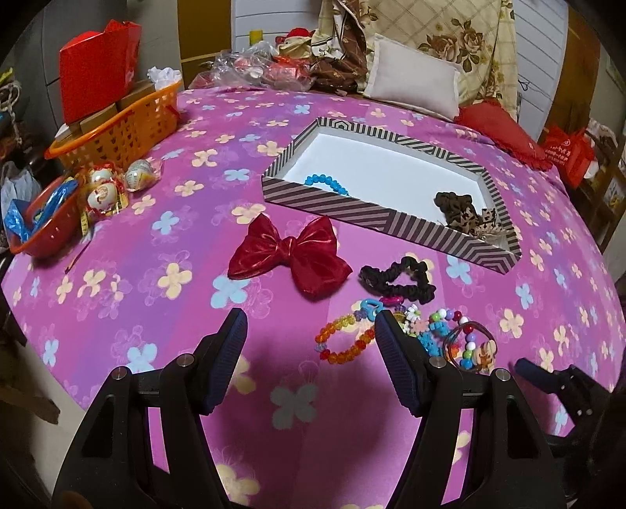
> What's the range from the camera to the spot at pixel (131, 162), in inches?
13.6
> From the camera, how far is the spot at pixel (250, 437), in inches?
5.3
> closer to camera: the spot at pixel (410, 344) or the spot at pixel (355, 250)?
spot at pixel (410, 344)
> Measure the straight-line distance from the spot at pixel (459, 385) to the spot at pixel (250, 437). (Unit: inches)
5.8
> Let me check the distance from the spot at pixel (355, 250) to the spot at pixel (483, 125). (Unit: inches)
32.3
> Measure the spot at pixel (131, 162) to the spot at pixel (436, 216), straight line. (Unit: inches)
20.9
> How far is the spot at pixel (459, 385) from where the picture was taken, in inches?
2.3
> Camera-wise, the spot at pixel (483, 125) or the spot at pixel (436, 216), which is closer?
spot at pixel (436, 216)
